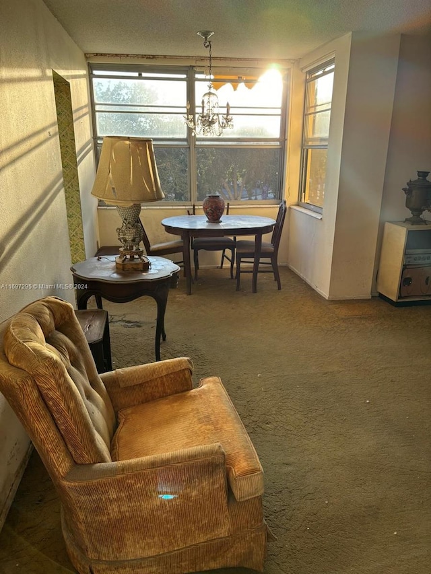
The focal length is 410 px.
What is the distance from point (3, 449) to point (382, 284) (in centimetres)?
366

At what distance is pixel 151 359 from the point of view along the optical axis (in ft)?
9.89

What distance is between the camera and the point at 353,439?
2.22 metres

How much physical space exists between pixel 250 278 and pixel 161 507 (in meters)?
3.91

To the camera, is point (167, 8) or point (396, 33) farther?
point (396, 33)

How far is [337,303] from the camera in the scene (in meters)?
4.21

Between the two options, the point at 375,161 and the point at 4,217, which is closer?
the point at 4,217

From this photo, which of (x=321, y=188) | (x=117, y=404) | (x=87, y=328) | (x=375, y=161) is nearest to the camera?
(x=117, y=404)

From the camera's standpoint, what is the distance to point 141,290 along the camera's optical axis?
8.71 feet

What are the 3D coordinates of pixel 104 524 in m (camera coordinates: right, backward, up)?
(-0.36, -1.33, -0.76)

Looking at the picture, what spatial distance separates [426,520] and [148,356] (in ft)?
6.44

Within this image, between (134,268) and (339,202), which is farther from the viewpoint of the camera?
(339,202)

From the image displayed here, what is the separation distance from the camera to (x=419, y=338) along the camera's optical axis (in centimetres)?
340

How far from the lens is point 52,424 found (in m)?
1.23

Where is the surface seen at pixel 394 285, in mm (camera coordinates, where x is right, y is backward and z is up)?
(1746, -4035, 13)

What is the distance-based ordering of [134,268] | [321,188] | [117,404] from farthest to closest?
1. [321,188]
2. [134,268]
3. [117,404]

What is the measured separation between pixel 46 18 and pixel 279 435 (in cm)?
324

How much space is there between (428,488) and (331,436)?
50 centimetres

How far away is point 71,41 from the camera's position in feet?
13.0

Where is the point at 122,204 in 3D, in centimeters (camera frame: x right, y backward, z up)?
(-58, -259, 51)

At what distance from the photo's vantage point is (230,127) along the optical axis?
14.1 ft

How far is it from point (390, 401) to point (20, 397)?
7.10ft

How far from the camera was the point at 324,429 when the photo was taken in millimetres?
2297
